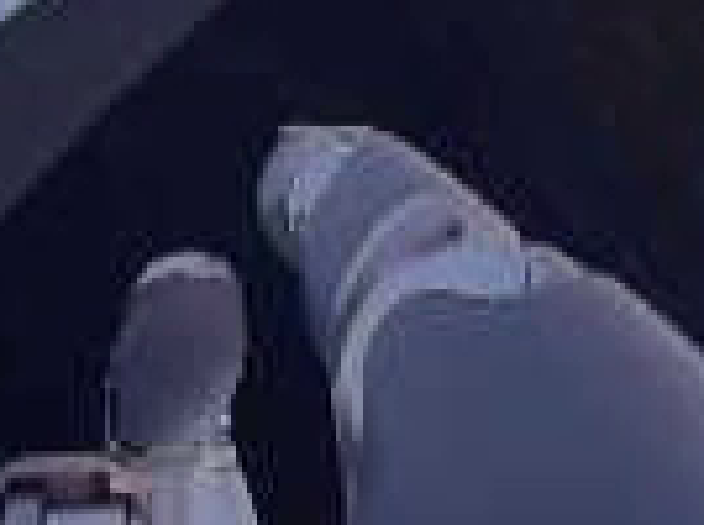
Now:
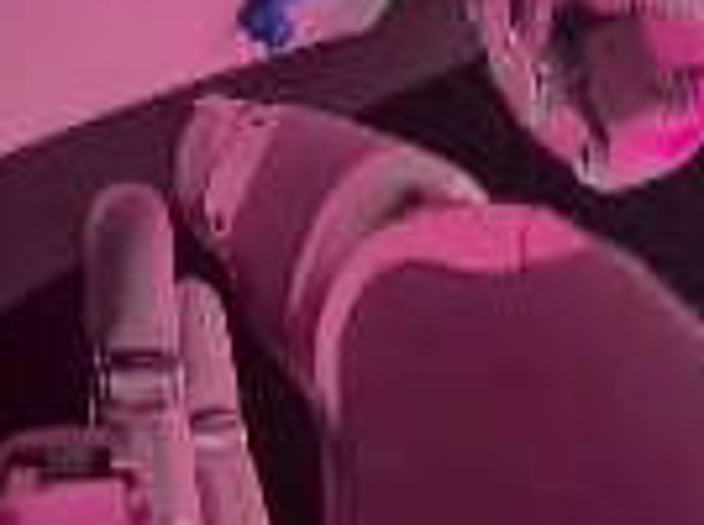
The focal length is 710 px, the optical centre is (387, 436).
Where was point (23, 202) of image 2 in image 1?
out of view
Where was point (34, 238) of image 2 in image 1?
[9, 132]
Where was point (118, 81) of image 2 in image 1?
out of view
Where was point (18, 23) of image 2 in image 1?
out of view
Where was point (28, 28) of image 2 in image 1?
out of view
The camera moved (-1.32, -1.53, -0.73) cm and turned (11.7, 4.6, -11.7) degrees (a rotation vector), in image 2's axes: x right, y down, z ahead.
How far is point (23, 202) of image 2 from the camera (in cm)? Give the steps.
In image 1: out of view, so can't triangulate
Estimated depth ~ 28.2 cm
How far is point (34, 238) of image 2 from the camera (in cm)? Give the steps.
In image 1: (9, 132)
Lens distortion: too large to triangulate
Estimated depth ~ 31.4 cm
